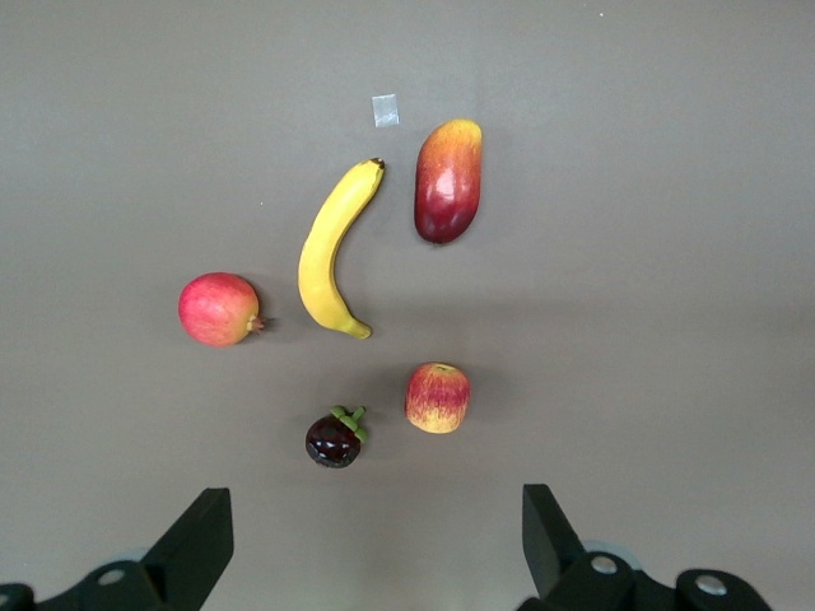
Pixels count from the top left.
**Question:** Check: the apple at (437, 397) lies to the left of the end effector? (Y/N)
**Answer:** N.

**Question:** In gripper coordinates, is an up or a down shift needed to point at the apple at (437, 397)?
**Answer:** down

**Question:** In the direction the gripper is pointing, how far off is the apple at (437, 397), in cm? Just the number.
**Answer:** 34

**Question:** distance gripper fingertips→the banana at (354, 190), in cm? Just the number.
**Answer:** 37

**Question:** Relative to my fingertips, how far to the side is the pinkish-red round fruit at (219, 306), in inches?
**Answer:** left by 7

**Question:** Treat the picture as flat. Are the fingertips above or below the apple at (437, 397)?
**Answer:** Below.

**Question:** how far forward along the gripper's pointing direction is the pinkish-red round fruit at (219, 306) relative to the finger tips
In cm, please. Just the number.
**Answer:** 33

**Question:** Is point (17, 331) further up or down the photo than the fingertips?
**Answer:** Up.

